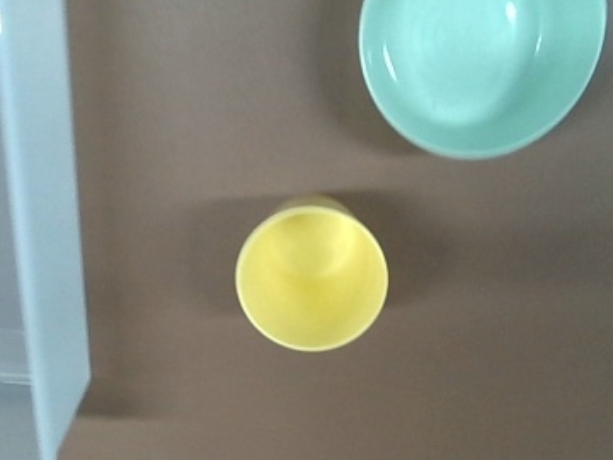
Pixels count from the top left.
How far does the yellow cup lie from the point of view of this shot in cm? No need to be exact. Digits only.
41
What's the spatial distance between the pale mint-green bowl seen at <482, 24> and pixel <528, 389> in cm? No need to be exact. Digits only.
23
